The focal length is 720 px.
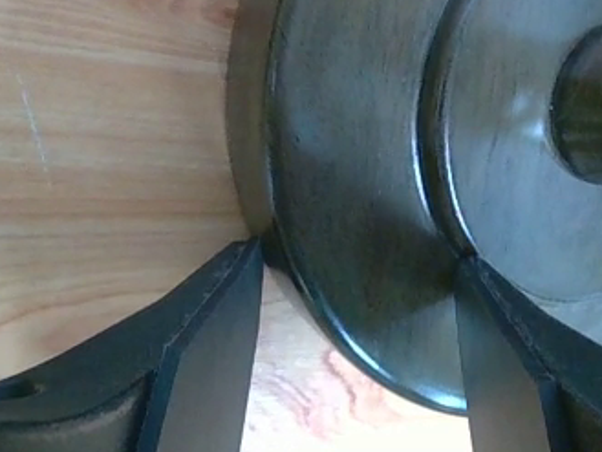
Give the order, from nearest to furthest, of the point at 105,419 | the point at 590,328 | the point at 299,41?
1. the point at 105,419
2. the point at 299,41
3. the point at 590,328

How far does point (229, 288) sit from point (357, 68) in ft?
0.151

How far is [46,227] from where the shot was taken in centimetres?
13.6

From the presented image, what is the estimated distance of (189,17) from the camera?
0.135 m

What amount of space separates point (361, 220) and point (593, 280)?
0.063 metres

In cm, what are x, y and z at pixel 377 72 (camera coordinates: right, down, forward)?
(1.4, -2.9, 13.2)

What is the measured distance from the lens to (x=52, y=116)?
0.131 metres

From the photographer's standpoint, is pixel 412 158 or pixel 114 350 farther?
pixel 412 158

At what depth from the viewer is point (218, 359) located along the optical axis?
0.359ft

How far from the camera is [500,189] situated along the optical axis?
0.480 feet

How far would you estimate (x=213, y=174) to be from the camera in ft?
0.479

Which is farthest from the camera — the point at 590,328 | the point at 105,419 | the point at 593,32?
the point at 590,328

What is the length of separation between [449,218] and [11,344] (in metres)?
0.088

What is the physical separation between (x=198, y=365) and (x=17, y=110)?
0.062 meters

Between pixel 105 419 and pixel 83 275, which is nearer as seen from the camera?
pixel 105 419

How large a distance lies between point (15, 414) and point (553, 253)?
4.79 inches

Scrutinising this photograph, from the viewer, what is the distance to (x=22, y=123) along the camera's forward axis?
129 mm

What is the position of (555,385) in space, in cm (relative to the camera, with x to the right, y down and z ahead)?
(2.9, 1.8, 8.0)

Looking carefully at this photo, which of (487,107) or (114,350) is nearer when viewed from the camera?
(114,350)

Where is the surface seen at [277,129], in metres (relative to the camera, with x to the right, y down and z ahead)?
(-0.004, -0.017, 0.128)

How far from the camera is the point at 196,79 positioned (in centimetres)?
13.9

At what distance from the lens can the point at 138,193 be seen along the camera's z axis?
14.1cm

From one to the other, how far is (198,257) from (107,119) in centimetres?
3.4
